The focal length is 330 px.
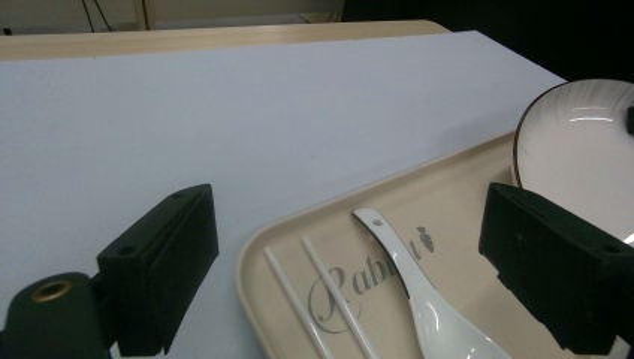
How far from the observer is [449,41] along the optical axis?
521 mm

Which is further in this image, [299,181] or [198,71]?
[198,71]

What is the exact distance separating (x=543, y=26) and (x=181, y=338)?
1202 mm

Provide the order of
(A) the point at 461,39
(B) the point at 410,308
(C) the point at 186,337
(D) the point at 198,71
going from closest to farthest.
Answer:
(C) the point at 186,337 → (B) the point at 410,308 → (D) the point at 198,71 → (A) the point at 461,39

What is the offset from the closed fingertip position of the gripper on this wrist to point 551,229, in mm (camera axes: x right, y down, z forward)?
(42, 4, -42)

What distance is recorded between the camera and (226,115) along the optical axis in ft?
0.887

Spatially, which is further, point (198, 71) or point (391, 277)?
point (198, 71)

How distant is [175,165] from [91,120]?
76 millimetres

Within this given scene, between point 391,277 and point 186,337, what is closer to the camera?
point 186,337

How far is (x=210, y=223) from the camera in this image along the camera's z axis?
8.9 cm

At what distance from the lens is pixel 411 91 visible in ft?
1.213

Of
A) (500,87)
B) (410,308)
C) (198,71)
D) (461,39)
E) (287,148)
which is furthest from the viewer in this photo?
(461,39)

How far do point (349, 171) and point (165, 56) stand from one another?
21.6 centimetres

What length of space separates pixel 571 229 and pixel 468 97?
361mm

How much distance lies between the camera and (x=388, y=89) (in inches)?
14.24

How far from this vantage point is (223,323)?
156mm

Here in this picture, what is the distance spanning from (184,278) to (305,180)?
16.6 cm

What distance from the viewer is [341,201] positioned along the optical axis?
21.3 centimetres

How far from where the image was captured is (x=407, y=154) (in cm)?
28.3

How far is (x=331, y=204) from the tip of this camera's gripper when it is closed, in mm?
96

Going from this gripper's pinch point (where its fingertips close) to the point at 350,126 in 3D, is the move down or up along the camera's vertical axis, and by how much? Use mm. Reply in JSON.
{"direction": "up", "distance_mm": 56}

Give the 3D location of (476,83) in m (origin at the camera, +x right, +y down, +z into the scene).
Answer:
(0.209, -0.127, 0.425)

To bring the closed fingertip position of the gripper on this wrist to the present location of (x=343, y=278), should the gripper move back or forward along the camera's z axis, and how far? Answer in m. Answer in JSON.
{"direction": "forward", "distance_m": 0.069}

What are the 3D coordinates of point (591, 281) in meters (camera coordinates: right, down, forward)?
(0.053, 0.020, 0.062)

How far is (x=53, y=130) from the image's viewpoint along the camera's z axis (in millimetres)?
220

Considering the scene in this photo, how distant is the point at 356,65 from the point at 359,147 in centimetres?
15.6

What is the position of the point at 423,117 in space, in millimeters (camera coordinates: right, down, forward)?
(110, -64, 334)
